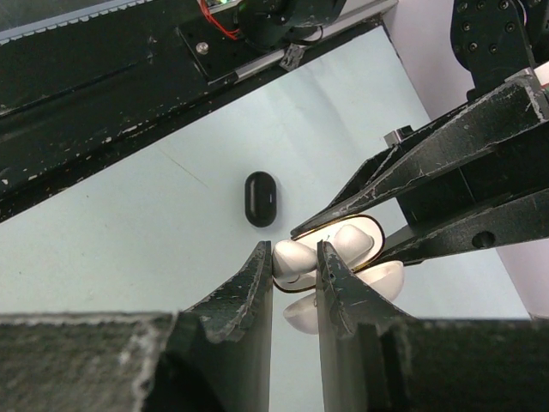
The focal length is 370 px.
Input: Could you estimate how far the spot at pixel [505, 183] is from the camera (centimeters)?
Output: About 16.6 cm.
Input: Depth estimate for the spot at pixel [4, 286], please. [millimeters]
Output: About 335 mm.
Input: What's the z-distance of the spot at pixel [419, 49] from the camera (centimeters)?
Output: About 64.3 cm.
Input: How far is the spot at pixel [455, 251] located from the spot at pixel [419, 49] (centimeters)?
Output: About 59.2 cm.
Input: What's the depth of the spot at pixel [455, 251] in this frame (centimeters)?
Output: About 16.5 cm.
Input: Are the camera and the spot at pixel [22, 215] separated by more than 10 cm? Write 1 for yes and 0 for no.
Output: 1
